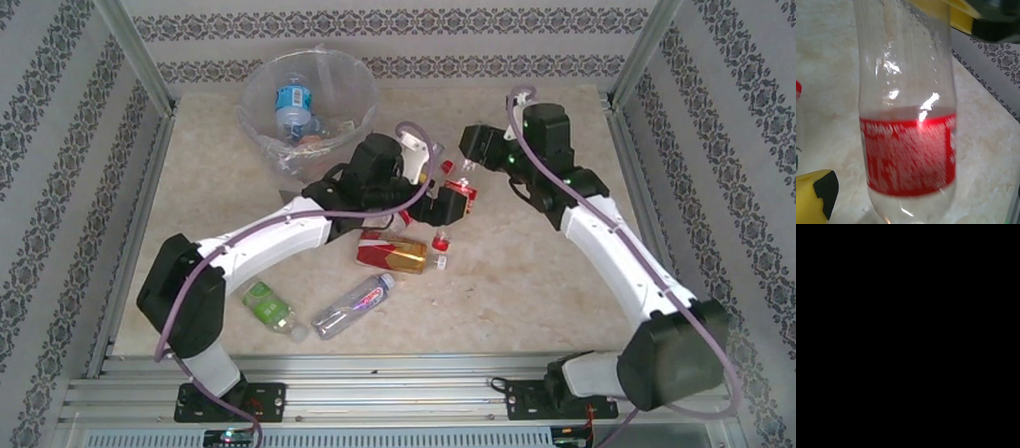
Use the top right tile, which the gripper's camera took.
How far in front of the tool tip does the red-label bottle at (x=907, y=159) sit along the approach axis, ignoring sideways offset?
7 mm
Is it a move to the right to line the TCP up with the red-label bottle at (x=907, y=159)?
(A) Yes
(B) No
(B)
